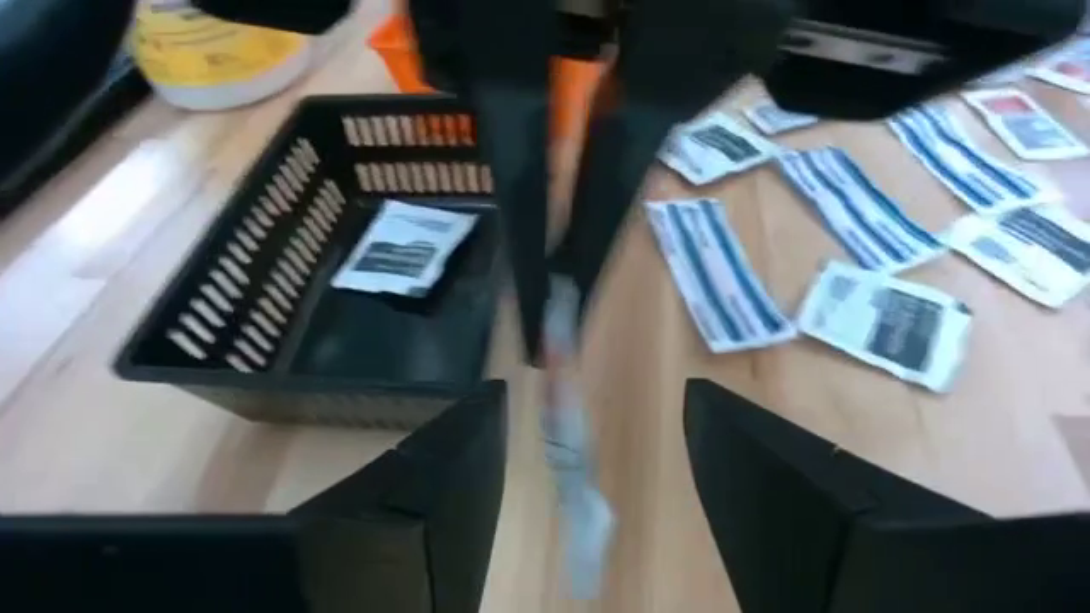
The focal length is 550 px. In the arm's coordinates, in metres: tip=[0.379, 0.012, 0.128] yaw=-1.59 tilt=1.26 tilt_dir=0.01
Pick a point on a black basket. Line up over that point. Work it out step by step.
Black basket: at (256, 292)
Spot straight below the gripper: (609, 602)
Gap right in the image ≈ -0.133 m
Gap up in the image ≈ 0.104 m
Image right, in the arm's axes = (cos(yaw), sin(yaw)) = (cos(-1.59), sin(-1.59)) = (-0.019, -1.000)
Image up, in the arm's axes = (-sin(yaw), cos(yaw)) = (1.000, -0.019)
Move = gap right × image right + gap up × image up = -0.133 × (-0.019, -1.000) + 0.104 × (1.000, -0.019) = (0.107, 0.131) m
New position = tip + move = (0.379, 0.012) + (0.107, 0.131) = (0.486, 0.143) m
Length of the move = √(0.107² + 0.131²) = 0.169 m
Lined up before moving (within 0.02 m)? 0.169 ≥ 0.02, so no
